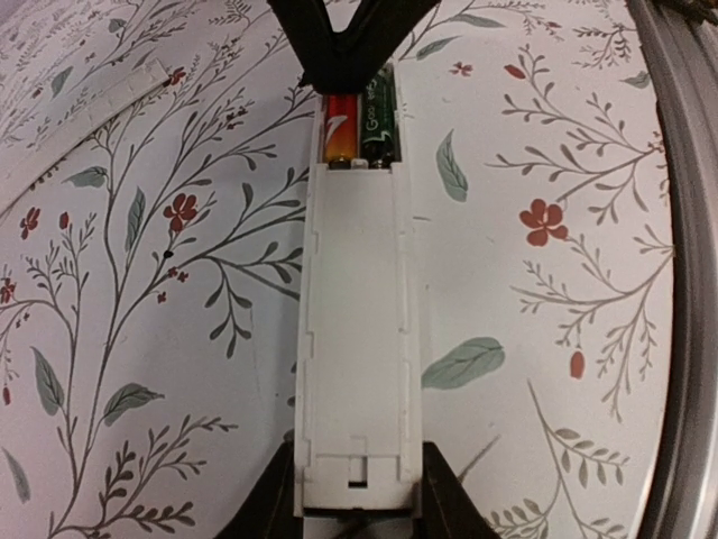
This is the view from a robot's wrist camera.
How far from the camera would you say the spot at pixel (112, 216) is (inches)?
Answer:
5
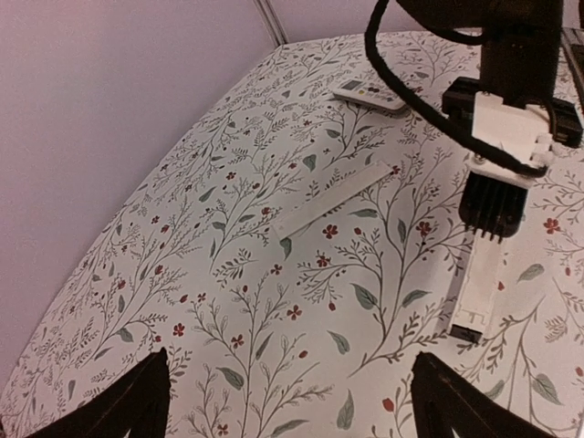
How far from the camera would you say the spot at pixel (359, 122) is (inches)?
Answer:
17
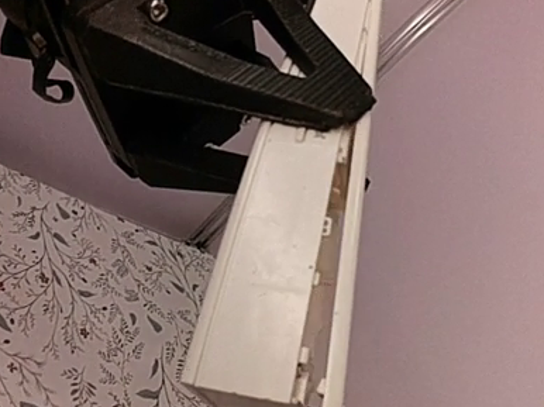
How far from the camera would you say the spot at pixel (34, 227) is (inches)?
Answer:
25
